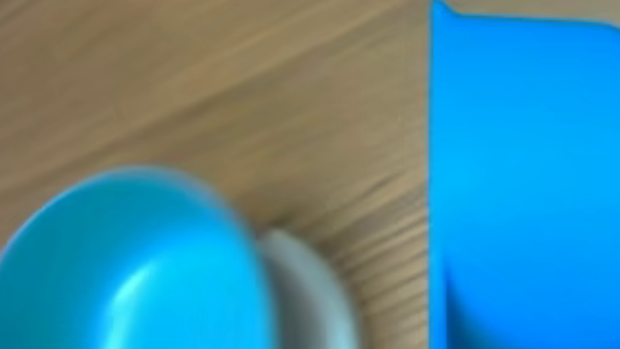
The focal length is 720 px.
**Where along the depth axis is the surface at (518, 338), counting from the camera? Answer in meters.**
roughly 0.094 meters

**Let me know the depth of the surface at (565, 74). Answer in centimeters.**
roughly 10.1 centimeters

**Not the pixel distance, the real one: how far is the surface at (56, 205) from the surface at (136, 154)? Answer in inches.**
roughly 5.3 inches

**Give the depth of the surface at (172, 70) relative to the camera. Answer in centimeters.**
roughly 49.6 centimeters

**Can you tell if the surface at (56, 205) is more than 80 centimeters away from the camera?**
no

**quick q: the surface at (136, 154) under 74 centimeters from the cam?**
yes

